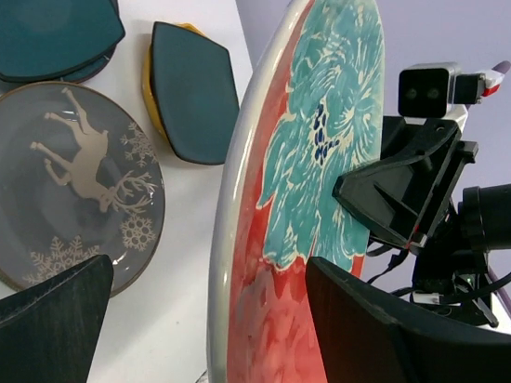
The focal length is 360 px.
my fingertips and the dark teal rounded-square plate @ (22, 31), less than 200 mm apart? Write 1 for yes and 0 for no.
0
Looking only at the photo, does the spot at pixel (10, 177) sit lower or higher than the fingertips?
higher
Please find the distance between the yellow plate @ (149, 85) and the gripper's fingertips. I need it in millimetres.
351 mm
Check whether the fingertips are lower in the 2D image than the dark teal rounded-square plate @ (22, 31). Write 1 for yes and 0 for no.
1
